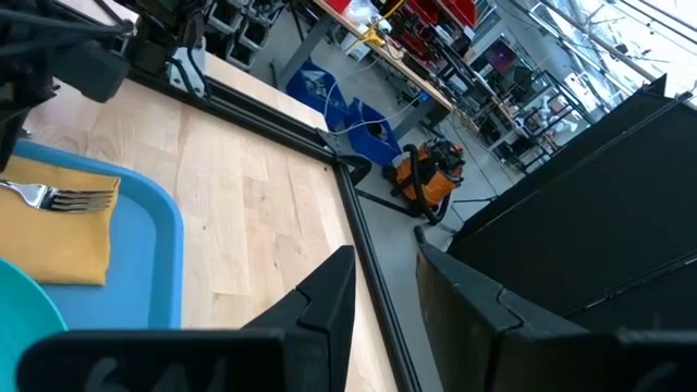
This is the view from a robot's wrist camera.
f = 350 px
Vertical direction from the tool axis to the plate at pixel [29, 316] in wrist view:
Down.
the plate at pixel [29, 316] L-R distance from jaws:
Left 237 millimeters.
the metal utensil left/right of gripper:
Left.
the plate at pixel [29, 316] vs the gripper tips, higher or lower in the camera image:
Lower.
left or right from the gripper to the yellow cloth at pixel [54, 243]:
Left.
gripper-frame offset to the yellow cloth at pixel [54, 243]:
Left 266 millimeters, then down 86 millimeters, then forward 170 millimeters.
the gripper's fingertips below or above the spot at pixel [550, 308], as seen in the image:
Above.
